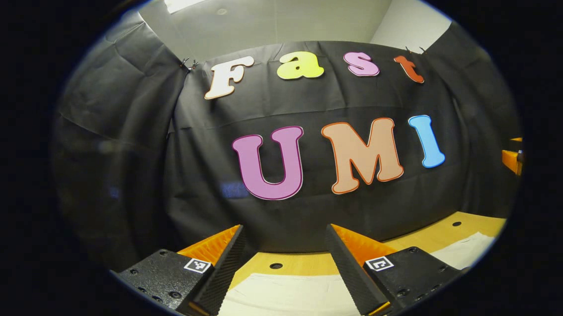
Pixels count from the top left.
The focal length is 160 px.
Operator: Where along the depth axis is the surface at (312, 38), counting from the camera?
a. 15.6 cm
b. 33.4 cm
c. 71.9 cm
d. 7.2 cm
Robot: c. 71.9 cm
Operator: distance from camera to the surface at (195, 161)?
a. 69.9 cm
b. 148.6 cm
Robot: a. 69.9 cm
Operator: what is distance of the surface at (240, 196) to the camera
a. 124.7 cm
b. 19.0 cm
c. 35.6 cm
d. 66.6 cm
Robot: d. 66.6 cm
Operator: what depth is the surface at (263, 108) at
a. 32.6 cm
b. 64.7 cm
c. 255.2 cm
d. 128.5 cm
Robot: b. 64.7 cm
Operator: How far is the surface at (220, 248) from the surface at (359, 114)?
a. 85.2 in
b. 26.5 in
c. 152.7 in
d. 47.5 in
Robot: b. 26.5 in
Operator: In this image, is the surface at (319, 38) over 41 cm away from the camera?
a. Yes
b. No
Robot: a. Yes
